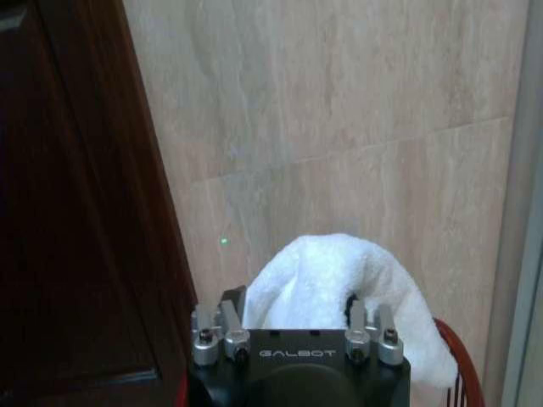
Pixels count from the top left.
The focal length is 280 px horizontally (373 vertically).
Between point (422, 263) and point (368, 66), the more distant from the lens is point (422, 263).
